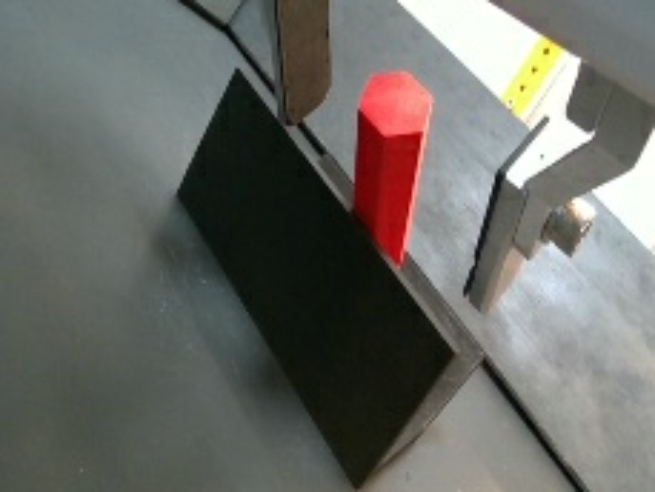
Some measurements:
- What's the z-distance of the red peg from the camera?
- 0.173 m
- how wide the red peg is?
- 0.025 m
